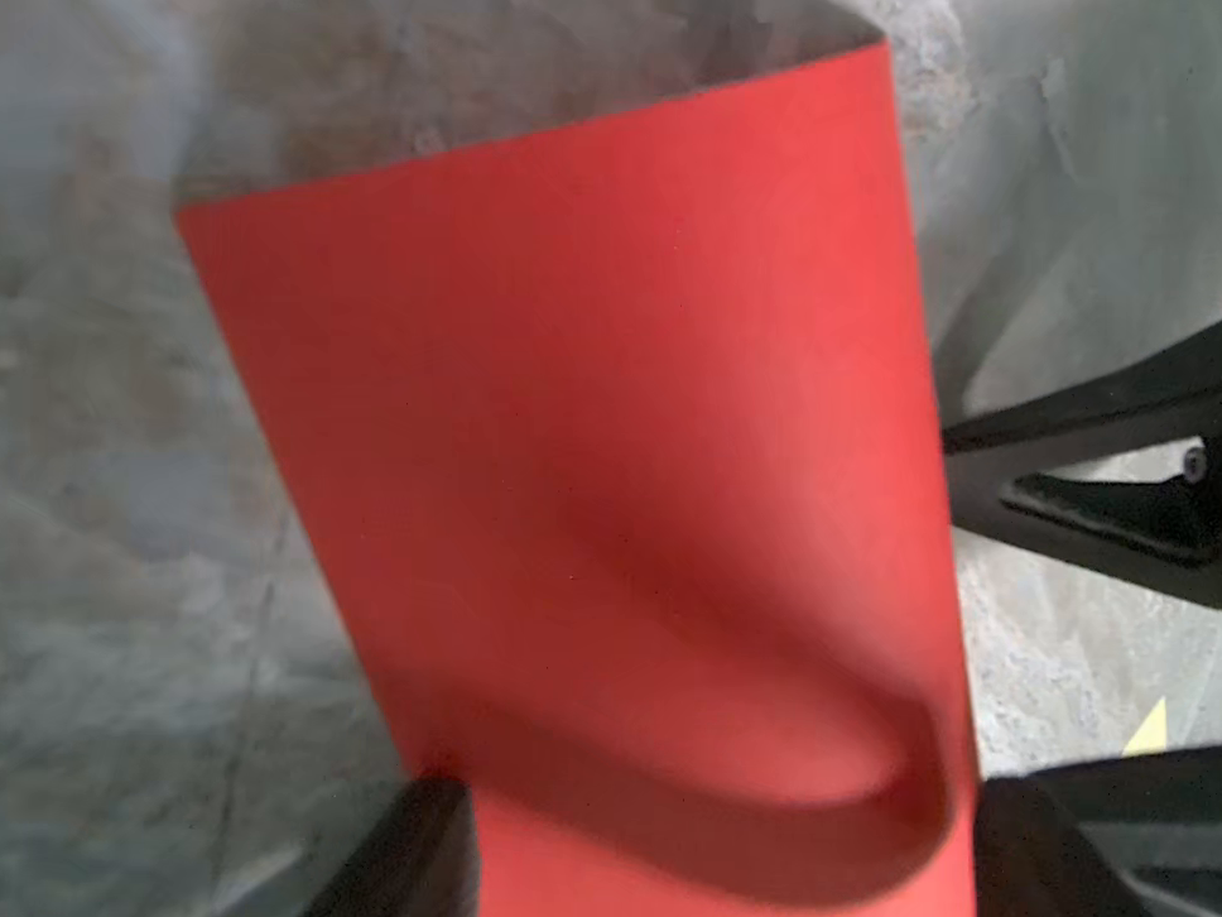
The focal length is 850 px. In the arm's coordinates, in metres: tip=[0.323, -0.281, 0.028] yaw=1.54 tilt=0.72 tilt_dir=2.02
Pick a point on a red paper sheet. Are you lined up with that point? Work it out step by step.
Red paper sheet: pixel (663, 749)
Spot straight below the gripper: (707, 809)
Error right in the image ≈ -0.004 m
Error up in the image ≈ 0.008 m
Image right, in the arm's axes = (cos(yaw), sin(yaw)) = (cos(1.54), sin(1.54)) = (0.031, 1.000)
Image up, in the arm's axes = (-sin(yaw), cos(yaw)) = (-1.000, 0.031)
Move = error right · image right + error up · image up = -0.004 · (0.031, 1.000) + 0.008 · (-1.000, 0.031) = (-0.008, -0.004) m
Target = tip + move = (0.323, -0.281) + (-0.008, -0.004) = (0.315, -0.285) m
Length of the move = √((-0.008)² + (-0.004)²) = 0.009 m
Lined up (within 0.02 m)? 0.009 < 0.02, so yes
